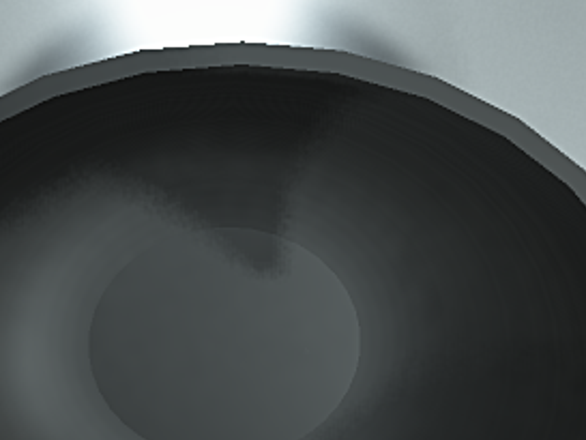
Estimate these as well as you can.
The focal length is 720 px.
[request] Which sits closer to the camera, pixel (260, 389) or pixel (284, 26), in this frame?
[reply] pixel (284, 26)
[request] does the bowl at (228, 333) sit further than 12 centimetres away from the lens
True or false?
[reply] True
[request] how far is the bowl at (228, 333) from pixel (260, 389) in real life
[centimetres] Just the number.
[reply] 1.7
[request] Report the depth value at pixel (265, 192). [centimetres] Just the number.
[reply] 14.6
